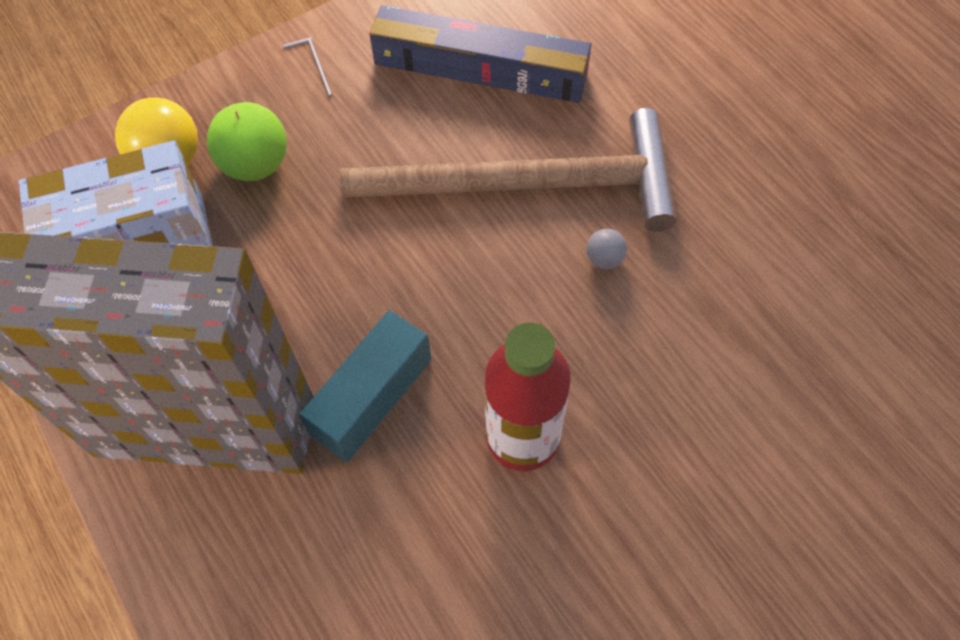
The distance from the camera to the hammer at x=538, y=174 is 775 millimeters.
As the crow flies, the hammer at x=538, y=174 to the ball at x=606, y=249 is 94 millimeters.
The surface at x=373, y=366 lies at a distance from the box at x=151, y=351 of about 199 millimeters.
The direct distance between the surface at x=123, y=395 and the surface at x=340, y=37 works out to 454 millimeters.
